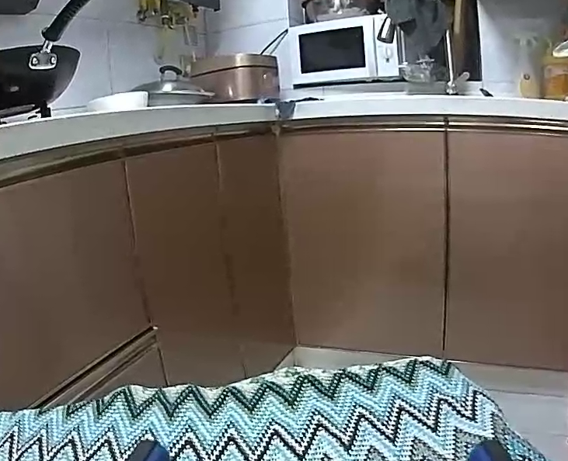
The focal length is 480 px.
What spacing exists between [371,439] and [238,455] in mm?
123

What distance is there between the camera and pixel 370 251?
4.115 ft

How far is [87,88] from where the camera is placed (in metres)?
1.350

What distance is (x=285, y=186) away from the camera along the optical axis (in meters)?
1.308

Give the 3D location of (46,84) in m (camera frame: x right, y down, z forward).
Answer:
(-0.466, -0.304, 0.831)

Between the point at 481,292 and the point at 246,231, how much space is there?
0.615 meters

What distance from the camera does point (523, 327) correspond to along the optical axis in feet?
3.679

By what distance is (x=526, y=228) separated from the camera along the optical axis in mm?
1068

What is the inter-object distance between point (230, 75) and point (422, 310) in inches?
38.83

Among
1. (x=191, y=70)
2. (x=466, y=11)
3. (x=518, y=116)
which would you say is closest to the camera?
(x=518, y=116)

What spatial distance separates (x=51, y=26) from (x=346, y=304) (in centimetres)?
101.8

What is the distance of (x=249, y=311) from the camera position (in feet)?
3.796

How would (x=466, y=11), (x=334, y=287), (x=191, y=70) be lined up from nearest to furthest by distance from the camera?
(x=334, y=287), (x=466, y=11), (x=191, y=70)

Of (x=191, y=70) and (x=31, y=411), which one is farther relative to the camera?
(x=191, y=70)

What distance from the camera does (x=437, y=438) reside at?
384 mm

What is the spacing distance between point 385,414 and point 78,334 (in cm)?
47.1

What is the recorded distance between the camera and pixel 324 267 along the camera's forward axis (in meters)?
1.320

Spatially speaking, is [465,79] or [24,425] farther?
[465,79]

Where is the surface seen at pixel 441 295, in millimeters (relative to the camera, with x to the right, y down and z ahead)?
(414, 163, 1198)

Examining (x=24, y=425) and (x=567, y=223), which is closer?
(x=24, y=425)

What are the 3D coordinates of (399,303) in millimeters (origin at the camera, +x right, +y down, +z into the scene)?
(312, 192, 1251)

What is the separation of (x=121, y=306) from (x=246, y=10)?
1468mm

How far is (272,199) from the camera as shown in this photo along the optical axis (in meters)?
1.265
